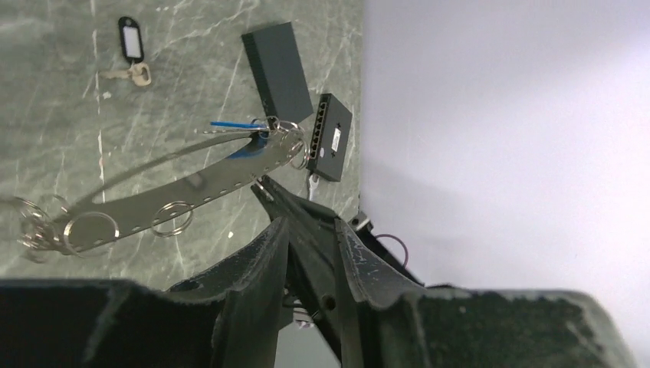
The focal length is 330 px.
> Which half of the picture would contain the black-framed white tag at [129, 27], right or left, after a flip that keeps the top and bottom edges where they are?
right
> If this photo were rotated a quarter turn clockwise, which part would the black-framed white tag at [129, 27] end up in, bottom or top?
top
